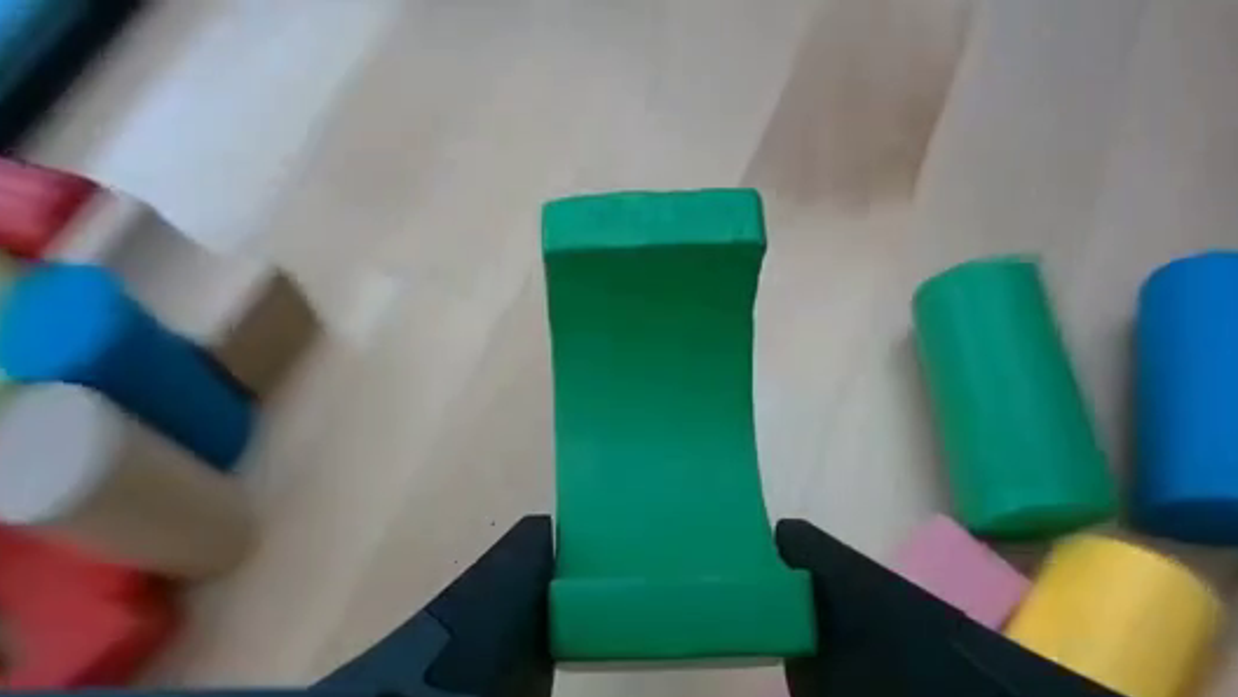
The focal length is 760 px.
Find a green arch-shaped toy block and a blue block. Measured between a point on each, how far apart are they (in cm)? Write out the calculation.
Green arch-shaped toy block: pixel (676, 587), depth ≈ 8.3 cm
Blue block: pixel (78, 336), depth ≈ 15.4 cm
Gap across the image ≈ 11.9 cm
Depth gap = 15.4 - 8.3 = 7.1 cm
Straight-line distance = sqrt(gap across the image^2 + depth gap^2) = sqrt(11.9^2 + 7.1^2) = 13.9 cm
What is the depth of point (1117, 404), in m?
0.185
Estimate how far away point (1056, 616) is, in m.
0.144
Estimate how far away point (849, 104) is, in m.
0.231
